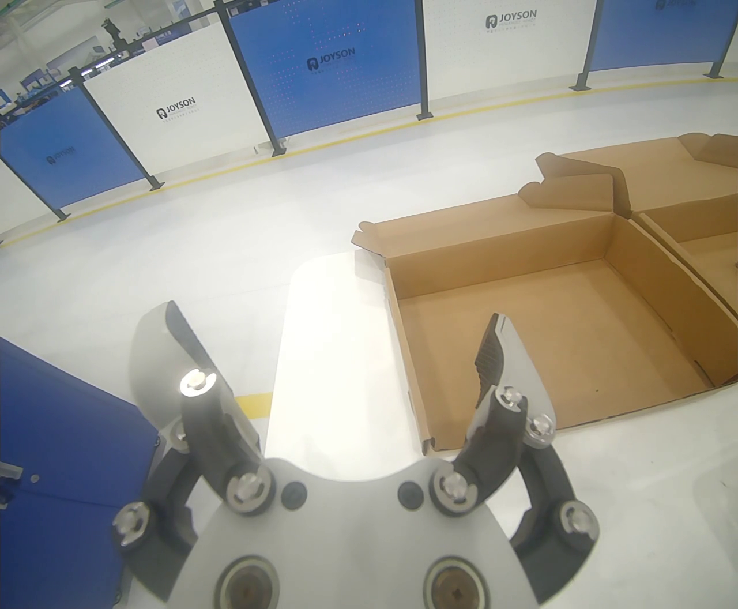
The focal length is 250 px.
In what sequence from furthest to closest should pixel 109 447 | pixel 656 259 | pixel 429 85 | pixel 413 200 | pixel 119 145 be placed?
1. pixel 119 145
2. pixel 429 85
3. pixel 413 200
4. pixel 109 447
5. pixel 656 259

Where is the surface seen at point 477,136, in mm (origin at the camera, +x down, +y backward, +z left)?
(-1291, -2009, -958)

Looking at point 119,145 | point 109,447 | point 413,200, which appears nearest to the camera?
point 109,447

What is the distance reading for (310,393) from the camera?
0.340 m

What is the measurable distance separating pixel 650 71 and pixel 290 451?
4.010 m

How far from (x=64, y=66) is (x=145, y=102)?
28.80 inches

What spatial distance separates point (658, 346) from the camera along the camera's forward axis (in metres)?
0.293

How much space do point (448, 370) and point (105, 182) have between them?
155.66 inches

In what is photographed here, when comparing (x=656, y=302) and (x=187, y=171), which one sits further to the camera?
(x=187, y=171)

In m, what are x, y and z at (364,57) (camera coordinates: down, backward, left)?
(-1.887, -1.982, -0.075)

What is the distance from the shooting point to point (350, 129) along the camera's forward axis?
2453 mm

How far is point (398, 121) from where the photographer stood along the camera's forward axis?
2413 mm

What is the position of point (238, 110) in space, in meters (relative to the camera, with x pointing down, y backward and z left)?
(-1.710, -2.292, 1.033)

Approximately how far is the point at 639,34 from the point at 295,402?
12.742ft

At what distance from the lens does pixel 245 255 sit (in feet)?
5.540

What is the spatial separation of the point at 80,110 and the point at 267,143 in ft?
5.300

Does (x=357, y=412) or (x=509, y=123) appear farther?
(x=509, y=123)

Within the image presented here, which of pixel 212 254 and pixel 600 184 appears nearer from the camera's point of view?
pixel 600 184

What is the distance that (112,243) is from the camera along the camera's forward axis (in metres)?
2.183

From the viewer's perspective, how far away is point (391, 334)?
0.376 m

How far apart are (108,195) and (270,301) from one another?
299.5 cm

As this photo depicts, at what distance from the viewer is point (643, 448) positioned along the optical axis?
241 mm

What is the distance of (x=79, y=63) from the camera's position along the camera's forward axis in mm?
2225
